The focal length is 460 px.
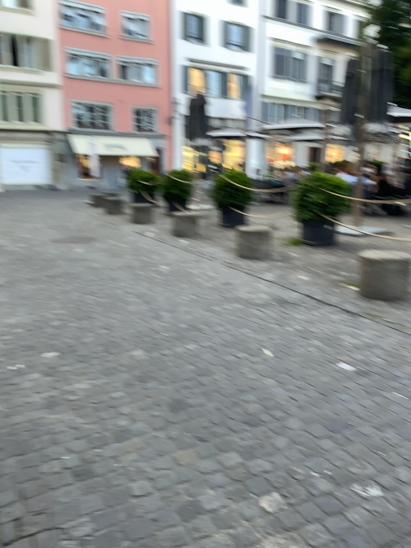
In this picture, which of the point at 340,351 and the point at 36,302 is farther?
the point at 36,302

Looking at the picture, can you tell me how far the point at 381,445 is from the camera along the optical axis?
7.00 feet

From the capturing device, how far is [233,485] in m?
1.87

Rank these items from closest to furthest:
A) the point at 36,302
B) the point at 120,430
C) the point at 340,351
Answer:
the point at 120,430
the point at 340,351
the point at 36,302

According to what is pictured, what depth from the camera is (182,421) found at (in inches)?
92.2

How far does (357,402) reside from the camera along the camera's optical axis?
8.28 feet

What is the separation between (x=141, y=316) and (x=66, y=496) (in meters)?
2.19

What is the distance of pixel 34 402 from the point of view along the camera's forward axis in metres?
2.57

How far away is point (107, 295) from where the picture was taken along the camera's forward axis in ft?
15.1

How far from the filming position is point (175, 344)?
3.36 metres

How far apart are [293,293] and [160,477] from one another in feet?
10.4

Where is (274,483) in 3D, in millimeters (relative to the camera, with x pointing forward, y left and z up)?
(1882, -285, -887)

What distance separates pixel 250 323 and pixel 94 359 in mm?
1339

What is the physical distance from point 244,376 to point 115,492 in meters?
1.18

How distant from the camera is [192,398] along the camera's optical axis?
258cm

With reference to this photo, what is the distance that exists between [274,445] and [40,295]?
321cm

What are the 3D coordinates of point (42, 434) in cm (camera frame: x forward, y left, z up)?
(226, 80, -82)

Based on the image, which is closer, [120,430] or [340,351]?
[120,430]

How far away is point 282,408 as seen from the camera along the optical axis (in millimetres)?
2449

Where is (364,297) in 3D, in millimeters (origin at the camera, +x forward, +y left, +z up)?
(4719, -1642, -305)

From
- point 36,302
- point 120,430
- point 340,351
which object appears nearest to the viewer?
point 120,430

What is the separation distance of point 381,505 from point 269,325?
2.06m
